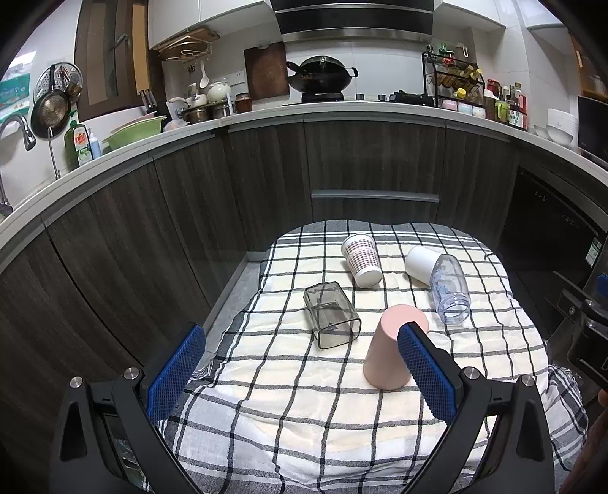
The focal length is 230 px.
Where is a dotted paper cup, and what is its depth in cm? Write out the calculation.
Position in the image: (360, 251)
Opposite edges: (348, 266), (377, 253)
Apparent size = sqrt((377 - 348)^2 + (266 - 253)^2) = 32 px
Real size: about 6.2 cm
Depth = focal length * real size / apparent size = 230 * 6.2 / 32 = 44.6 cm
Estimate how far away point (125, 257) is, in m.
0.511
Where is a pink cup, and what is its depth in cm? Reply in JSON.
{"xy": [385, 369], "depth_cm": 24.8}
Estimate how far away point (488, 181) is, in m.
0.784
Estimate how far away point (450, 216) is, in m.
0.946
